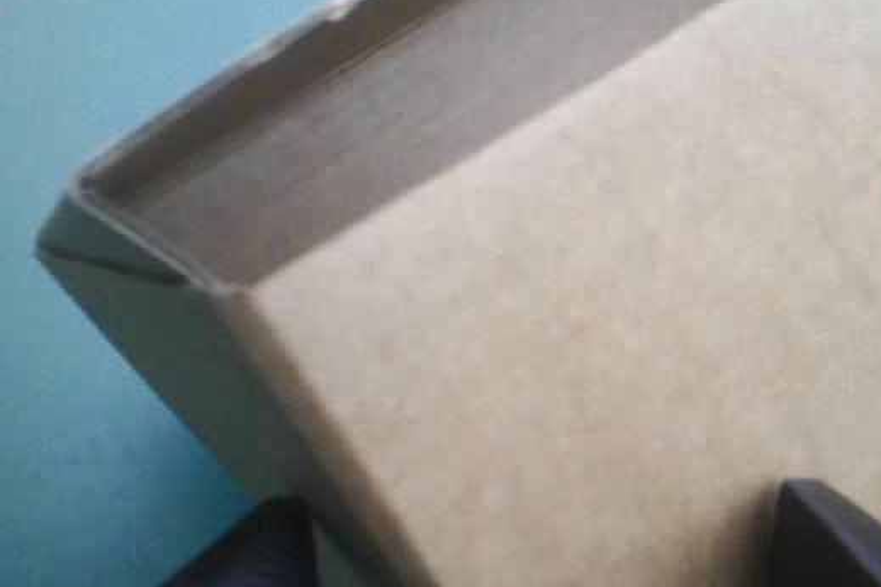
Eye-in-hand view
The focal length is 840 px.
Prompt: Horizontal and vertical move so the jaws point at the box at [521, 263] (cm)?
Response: left 0.3 / up 4.6

